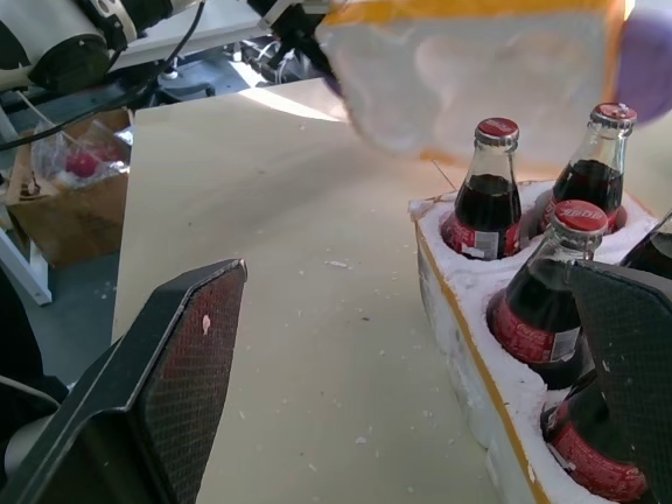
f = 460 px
the point at (x=593, y=316)/the point at (x=117, y=16) farther from lens: the point at (x=117, y=16)
real distance the point at (x=505, y=252) to the point at (x=539, y=327): 9 centimeters
the point at (x=645, y=455) range from camera: 7 centimeters
distant one of the point at (x=539, y=327), the point at (x=618, y=210): the point at (x=618, y=210)
the point at (x=505, y=252) distance from lens: 33 centimeters
measured depth of the point at (x=452, y=260): 32 centimeters
